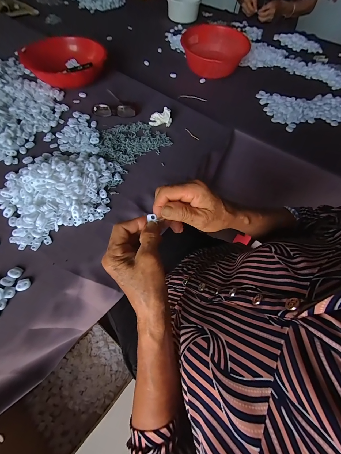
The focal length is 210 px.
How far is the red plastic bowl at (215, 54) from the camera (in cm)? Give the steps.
Edge pixels: (180, 43), (250, 43)
Actual span ≈ 25.3 cm
Span in the image = 250 − 180 = 70 px
Depth = focal length × actual span ÷ span in the image = 210 × 25.3 ÷ 70 = 75.9 cm
